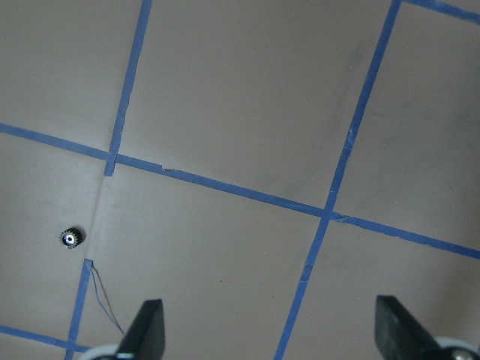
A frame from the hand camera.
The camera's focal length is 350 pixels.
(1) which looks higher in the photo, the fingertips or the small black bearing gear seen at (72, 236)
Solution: The small black bearing gear seen at (72, 236).
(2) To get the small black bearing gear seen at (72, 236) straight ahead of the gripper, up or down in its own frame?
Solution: Down.
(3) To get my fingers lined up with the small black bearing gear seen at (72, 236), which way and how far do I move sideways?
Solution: 0.200 metres left.
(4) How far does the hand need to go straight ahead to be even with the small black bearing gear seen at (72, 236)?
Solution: Approximately 0.224 metres.
